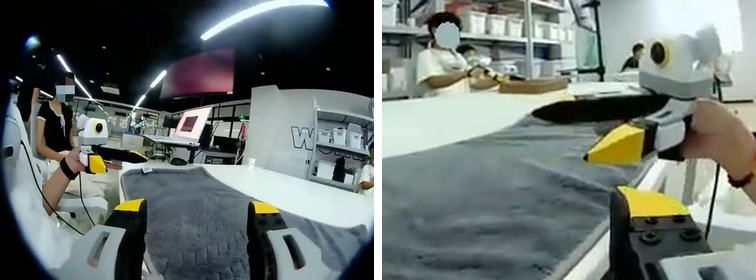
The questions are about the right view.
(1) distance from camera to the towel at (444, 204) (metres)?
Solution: ~0.279 metres.
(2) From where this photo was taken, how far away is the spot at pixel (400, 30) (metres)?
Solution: ~2.158 metres.
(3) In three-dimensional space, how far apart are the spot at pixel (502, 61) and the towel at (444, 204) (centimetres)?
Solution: ~373.1 centimetres.
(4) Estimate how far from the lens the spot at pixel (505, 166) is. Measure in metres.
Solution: ~0.396 metres.
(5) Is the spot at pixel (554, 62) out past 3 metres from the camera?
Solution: Yes.
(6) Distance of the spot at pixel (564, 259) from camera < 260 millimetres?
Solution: Yes.
